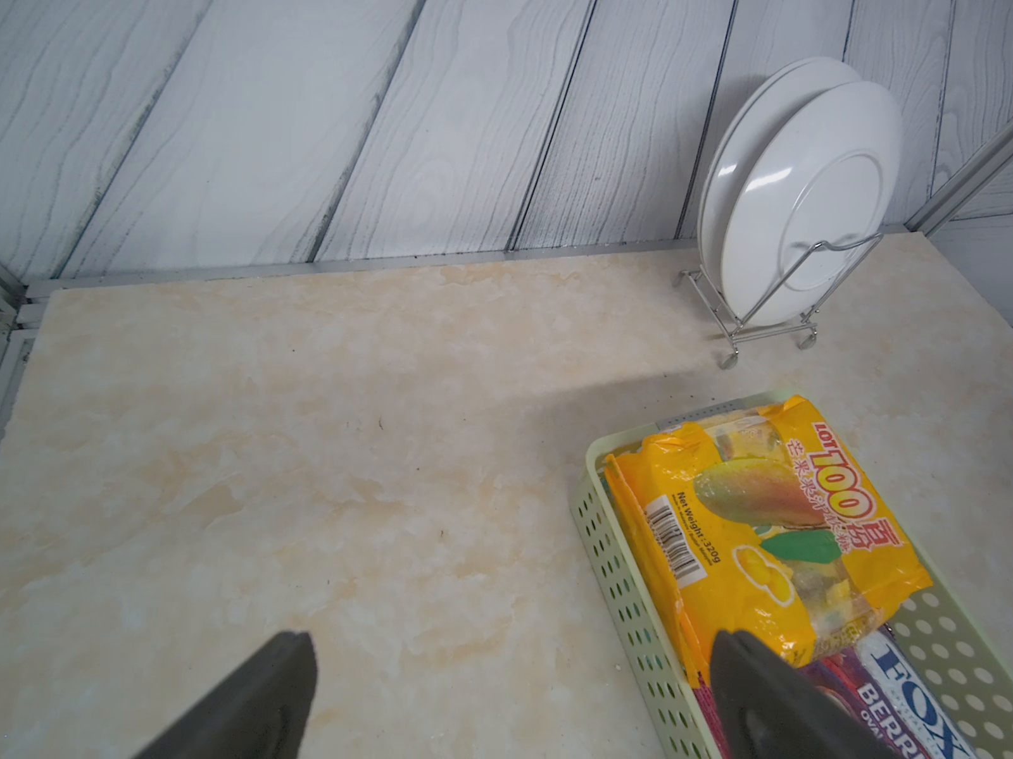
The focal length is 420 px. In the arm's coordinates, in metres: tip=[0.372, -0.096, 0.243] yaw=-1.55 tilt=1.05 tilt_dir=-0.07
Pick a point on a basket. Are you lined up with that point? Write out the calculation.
Basket: pixel (947, 649)
Where the gripper would land if it went straight down: (451, 680)
Gap right in the picture ≈ 0.318 m
Gap up in the picture ≈ 0.012 m
Picture right, in the arm's axes = (cos(yaw), sin(yaw)) = (cos(-1.55), sin(-1.55)) = (0.021, -1.000)
Picture up, in the arm's axes = (-sin(yaw), cos(yaw)) = (1.000, 0.021)
Move = gap right × picture right + gap up × picture up = 0.318 × (0.021, -1.000) + 0.012 × (1.000, 0.021) = (0.019, -0.318) m
New position = tip + move = (0.372, -0.096) + (0.019, -0.318) = (0.391, -0.414) m
Distance to move = √(0.019² + (-0.318)²) = 0.319 m
Lined up (within 0.02 m)? 0.319 ≥ 0.02, so no
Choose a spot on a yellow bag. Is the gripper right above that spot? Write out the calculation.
Yellow bag: pixel (770, 546)
Where the gripper would land if it went straight down: (451, 680)
Gap right in the picture ≈ 0.174 m
Gap up in the picture ≈ 0.058 m
Picture right, in the arm's axes = (cos(yaw), sin(yaw)) = (cos(-1.55), sin(-1.55)) = (0.021, -1.000)
Picture up, in the arm's axes = (-sin(yaw), cos(yaw)) = (1.000, 0.021)
Move = gap right × picture right + gap up × picture up = 0.174 × (0.021, -1.000) + 0.058 × (1.000, 0.021) = (0.062, -0.173) m
New position = tip + move = (0.372, -0.096) + (0.062, -0.173) = (0.434, -0.269) m
Distance to move = √(0.062² + (-0.173)²) = 0.184 m
Lined up (within 0.02 m)? 0.184 ≥ 0.02, so no
